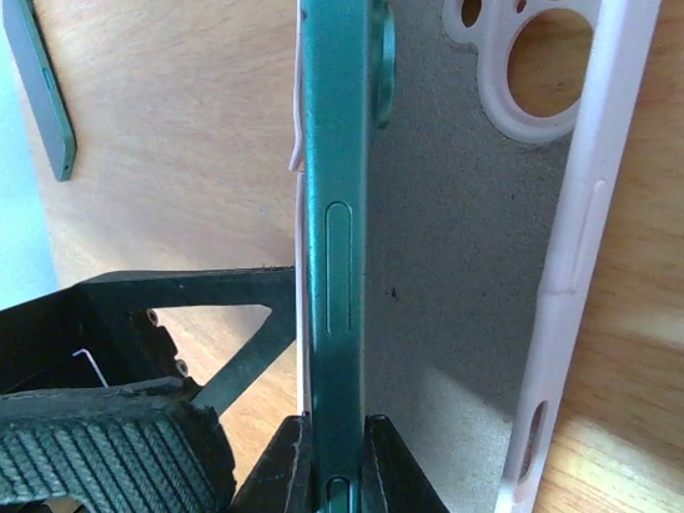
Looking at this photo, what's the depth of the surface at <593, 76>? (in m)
0.068 meters.

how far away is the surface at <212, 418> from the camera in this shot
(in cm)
6.2 centimeters.

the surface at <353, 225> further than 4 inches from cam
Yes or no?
No.

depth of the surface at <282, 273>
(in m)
0.149 meters.

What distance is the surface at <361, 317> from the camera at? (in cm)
6.7 centimeters.

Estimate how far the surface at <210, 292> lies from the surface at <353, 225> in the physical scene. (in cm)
10.0 centimeters.

